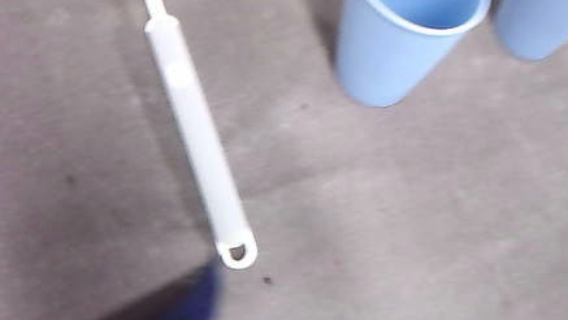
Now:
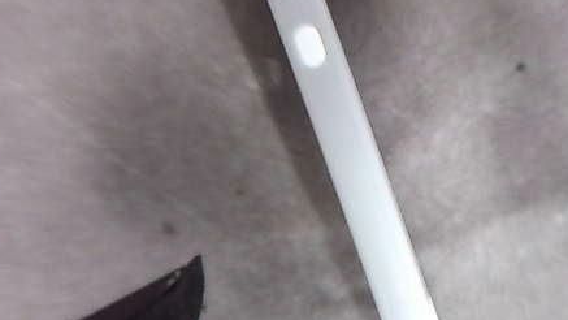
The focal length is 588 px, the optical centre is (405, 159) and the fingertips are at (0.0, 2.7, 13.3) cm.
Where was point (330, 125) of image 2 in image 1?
[188, 119]
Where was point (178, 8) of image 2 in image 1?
[91, 56]
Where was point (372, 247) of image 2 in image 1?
[210, 187]
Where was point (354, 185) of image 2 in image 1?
[201, 150]
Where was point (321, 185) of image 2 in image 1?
[178, 159]
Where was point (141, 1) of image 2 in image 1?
[66, 50]
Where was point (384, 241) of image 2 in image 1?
[218, 184]
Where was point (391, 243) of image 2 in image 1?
[223, 186]
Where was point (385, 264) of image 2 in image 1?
[218, 198]
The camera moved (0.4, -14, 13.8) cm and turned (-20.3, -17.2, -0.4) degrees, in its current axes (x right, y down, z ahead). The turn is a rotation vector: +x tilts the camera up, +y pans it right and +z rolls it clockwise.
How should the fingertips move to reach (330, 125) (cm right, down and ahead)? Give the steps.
Match in image 1: (188, 119)
Lens distortion: small
Without the rotation = (188, 119) rotated by (20.3, 17.2, 0.4) degrees = (366, -97)
Shift in y = -97 - 125 = -222 px
Pixels from centre = -97 - 159 = -256 px
Depth = (focal length * move down - pixels from centre * move ahead) / shift = (588 * (-14) - (-256) * 13.8) / (-222) = (-8232 - (-3532.8)) / (-222) = -4699.2 / (-222) = 21.2 cm
Right of the camera = (x - centre x) * depth / focal length = (330 - 405) * 21.2 / 588 = -2.7 cm
Down from the camera = (y - centre y) * depth / focal length = (125 - 159) * 21.2 / 588 = -1.2 cm
From the fingertips = (right, down, depth) - fingertips = (-2.7, -1.2, 21.2) - (0.0, 2.7, 13.3) = (-2.7, -3.9, 7.9) cm
If I closed now, would that point be between the fingertips? no
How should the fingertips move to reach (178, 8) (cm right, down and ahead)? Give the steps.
Match in image 1: (91, 56)
Lens distortion: small
Without the rotation = (91, 56) rotated by (20.3, 17.2, 0.4) degrees = (270, -160)
Shift in y = -160 - 8 = -168 px
Pixels from centre = -160 - 159 = -319 px
Depth = (focal length * move down - pixels from centre * move ahead) / shift = (588 * (-14) - (-319) * 13.8) / (-168) = (-8232 - (-4402.2)) / (-168) = -3829.8 / (-168) = 22.8 cm
Right of the camera = (x - centre x) * depth / focal length = (178 - 405) * 22.8 / 588 = -8.8 cm
Down from the camera = (y - centre y) * depth / focal length = (8 - 159) * 22.8 / 588 = -5.9 cm
From the fingertips = (right, down, depth) - fingertips = (-8.8, -5.9, 22.8) - (0.0, 2.7, 13.3) = (-8.8, -8.6, 9.5) cm
If I closed now, would that point be between the fingertips? no
